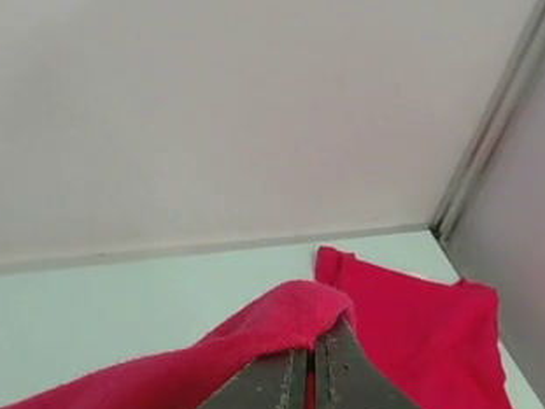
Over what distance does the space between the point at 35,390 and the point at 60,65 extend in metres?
0.301

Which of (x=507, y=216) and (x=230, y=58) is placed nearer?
(x=230, y=58)

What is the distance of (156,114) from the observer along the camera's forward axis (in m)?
0.700

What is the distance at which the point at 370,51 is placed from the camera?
2.399 ft

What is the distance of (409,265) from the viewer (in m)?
0.881

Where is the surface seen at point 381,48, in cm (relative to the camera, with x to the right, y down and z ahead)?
(11.6, -16.5, 73.2)

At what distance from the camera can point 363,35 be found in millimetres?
714

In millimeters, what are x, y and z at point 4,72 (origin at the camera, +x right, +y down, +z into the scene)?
(-233, -114, 619)

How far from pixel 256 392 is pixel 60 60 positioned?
58.5 centimetres

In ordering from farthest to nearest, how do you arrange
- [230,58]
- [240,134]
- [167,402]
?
1. [240,134]
2. [230,58]
3. [167,402]

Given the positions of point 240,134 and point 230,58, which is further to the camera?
point 240,134

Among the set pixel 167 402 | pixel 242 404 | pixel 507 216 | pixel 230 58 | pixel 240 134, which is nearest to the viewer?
pixel 242 404

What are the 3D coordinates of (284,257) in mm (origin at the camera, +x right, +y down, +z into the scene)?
(16, 66, 848)

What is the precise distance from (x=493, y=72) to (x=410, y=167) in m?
0.154

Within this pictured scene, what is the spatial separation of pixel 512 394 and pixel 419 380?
0.439 feet

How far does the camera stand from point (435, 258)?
2.951 ft

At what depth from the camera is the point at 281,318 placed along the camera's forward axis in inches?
5.00

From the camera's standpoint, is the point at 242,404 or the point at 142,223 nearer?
the point at 242,404

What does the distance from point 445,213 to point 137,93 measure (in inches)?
18.80

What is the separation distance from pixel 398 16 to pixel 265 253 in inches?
12.58

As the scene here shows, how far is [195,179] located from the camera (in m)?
0.774

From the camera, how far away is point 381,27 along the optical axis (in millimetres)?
714

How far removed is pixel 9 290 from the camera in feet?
2.407
